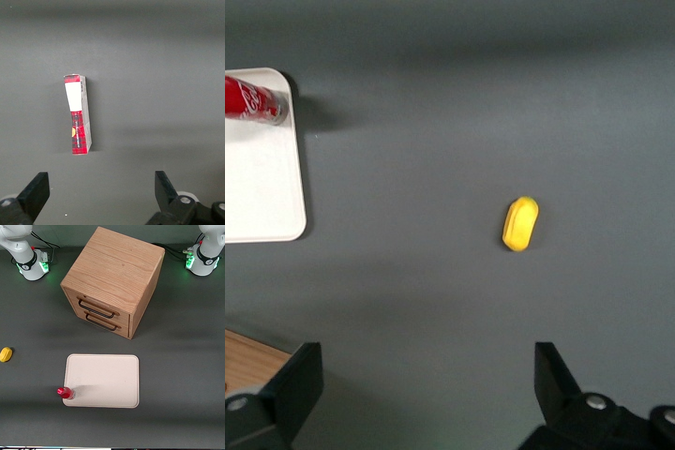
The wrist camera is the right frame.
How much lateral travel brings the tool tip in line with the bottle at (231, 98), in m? left by 0.255
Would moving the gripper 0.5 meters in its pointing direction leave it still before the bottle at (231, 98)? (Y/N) N
